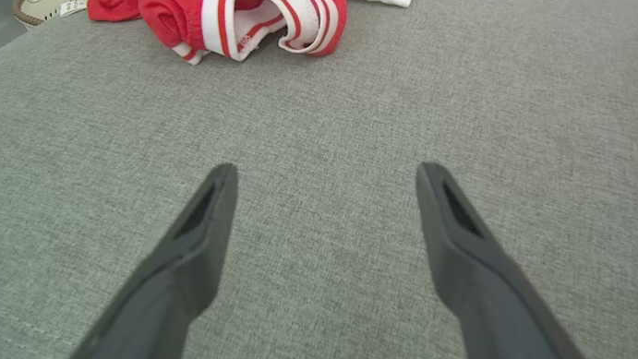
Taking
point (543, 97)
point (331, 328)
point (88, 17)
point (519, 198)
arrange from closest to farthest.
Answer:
1. point (331, 328)
2. point (519, 198)
3. point (543, 97)
4. point (88, 17)

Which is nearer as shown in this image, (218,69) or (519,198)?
(519,198)

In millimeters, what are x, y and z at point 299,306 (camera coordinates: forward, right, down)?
(169, -7, 46)

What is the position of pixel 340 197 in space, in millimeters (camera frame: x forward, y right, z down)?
(193, 9, 8)

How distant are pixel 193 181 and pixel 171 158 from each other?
1.7 cm

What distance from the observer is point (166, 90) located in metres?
0.227

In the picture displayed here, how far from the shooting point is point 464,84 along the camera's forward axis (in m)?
0.237

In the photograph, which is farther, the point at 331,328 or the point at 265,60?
the point at 265,60

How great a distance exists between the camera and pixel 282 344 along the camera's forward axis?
0.162 m

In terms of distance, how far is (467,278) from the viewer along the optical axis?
78 millimetres

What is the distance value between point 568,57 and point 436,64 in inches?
3.33

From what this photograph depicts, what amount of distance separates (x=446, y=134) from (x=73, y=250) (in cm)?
16.9

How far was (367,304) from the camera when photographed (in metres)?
0.170

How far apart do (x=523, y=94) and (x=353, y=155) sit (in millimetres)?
103

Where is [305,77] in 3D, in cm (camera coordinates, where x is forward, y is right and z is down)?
(23.4, -0.8, -5.4)

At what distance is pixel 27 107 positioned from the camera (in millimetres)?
221

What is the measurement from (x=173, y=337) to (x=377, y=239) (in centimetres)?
11.9

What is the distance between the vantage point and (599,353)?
0.162 meters

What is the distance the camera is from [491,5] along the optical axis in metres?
0.298

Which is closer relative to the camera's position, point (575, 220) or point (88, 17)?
point (575, 220)

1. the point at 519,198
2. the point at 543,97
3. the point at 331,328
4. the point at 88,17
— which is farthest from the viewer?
the point at 88,17

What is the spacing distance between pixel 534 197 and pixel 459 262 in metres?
0.136

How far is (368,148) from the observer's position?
208 mm
